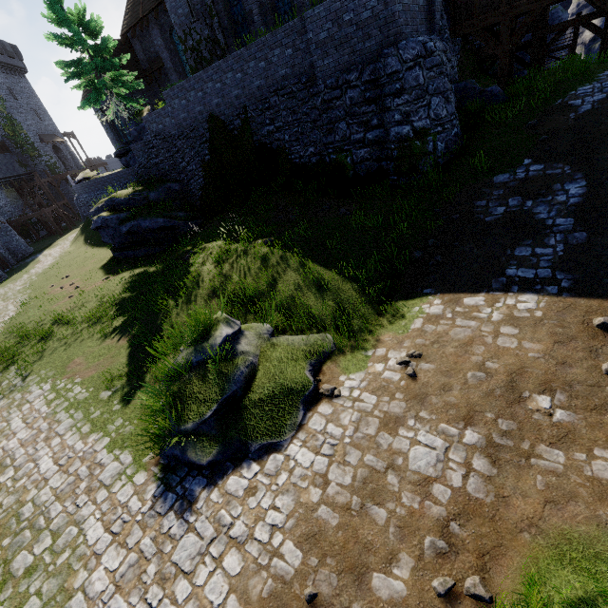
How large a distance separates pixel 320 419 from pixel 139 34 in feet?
111

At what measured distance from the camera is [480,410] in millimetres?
5016

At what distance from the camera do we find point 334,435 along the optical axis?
18.3 feet

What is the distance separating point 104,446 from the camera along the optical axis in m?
6.98

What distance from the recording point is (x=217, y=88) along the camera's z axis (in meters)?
15.2

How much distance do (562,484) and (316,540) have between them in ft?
11.1

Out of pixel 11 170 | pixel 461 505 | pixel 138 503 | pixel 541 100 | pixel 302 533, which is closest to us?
pixel 461 505

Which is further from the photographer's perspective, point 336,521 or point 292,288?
point 292,288

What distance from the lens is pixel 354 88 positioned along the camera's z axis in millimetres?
11578

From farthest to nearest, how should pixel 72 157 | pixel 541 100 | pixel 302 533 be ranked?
pixel 72 157 → pixel 541 100 → pixel 302 533

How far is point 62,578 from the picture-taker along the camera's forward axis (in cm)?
489

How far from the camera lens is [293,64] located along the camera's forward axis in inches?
496

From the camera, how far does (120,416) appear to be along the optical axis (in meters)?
7.70

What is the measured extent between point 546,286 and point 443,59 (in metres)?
8.74

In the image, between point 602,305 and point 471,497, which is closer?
point 471,497

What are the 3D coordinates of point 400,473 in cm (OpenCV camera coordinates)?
(149, 263, 471)

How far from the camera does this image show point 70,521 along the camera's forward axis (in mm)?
5680

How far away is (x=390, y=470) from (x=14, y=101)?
205ft

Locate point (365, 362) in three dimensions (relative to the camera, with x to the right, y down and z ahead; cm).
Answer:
(138, 131, 684)

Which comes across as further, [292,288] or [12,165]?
[12,165]

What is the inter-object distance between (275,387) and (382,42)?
12048 mm

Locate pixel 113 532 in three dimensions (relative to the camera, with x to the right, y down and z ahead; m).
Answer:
(-3.31, 3.97, 5.28)

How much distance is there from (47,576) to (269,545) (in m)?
3.81
